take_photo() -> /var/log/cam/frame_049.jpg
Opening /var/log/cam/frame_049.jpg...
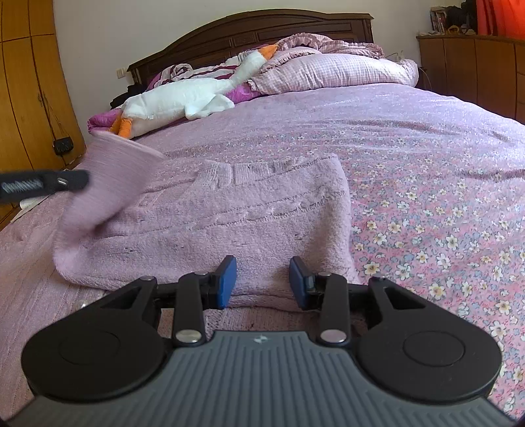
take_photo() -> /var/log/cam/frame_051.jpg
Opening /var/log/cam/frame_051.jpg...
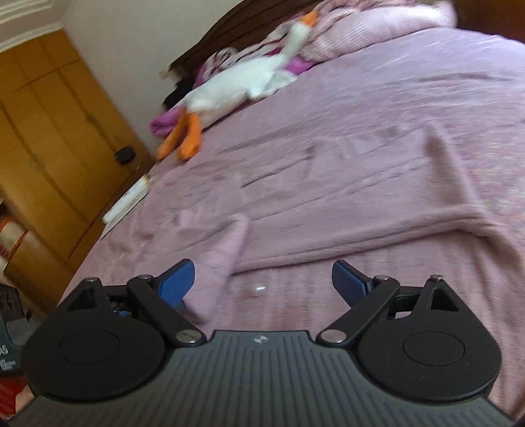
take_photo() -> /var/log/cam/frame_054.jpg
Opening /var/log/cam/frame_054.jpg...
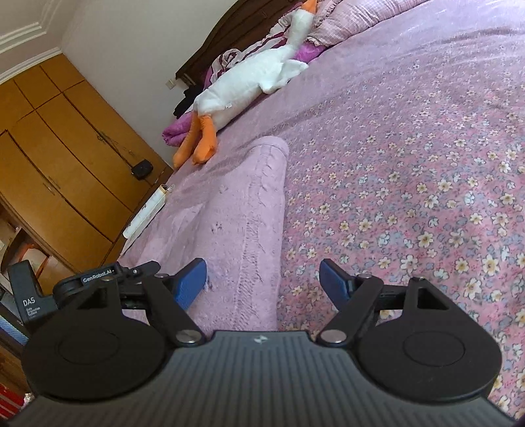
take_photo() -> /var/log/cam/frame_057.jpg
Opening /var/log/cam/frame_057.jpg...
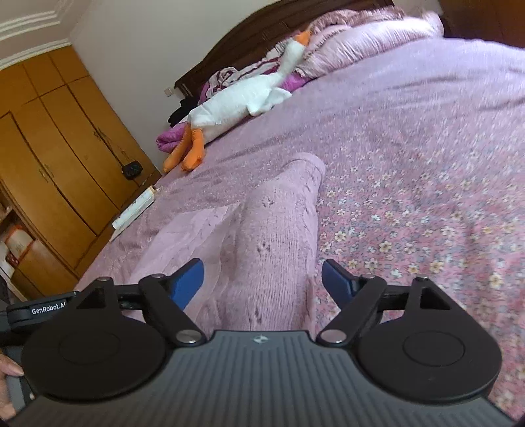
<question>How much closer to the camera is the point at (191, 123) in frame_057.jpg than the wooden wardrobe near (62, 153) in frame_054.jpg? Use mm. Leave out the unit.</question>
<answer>508</answer>
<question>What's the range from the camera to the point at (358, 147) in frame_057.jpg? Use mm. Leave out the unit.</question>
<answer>343</answer>
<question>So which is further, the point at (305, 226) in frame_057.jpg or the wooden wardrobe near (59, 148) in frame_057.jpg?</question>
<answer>wooden wardrobe near (59, 148) in frame_057.jpg</answer>
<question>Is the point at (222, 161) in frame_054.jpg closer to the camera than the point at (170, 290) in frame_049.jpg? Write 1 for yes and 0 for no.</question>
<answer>0</answer>
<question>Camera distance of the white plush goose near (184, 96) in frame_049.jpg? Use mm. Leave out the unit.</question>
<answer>976</answer>
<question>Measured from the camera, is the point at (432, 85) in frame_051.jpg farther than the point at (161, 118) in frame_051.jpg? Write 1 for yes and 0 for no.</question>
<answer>0</answer>
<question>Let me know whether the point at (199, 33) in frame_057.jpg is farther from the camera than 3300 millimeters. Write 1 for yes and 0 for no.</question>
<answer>0</answer>
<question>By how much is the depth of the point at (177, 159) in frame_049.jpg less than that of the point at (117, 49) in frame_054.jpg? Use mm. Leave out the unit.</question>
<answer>1360</answer>
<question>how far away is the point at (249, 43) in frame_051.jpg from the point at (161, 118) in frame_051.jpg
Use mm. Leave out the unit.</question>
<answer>980</answer>
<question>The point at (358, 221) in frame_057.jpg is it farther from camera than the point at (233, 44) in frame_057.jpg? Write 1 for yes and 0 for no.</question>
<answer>0</answer>
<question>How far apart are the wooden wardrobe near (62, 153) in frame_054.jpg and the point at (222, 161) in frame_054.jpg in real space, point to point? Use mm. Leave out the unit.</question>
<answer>2047</answer>
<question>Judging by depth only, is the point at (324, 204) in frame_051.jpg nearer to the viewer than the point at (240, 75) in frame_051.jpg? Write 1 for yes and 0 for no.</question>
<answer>1</answer>
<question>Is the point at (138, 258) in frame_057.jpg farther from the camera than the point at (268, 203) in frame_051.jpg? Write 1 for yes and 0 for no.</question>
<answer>1</answer>
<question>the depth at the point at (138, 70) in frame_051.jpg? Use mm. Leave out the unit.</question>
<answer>1983</answer>
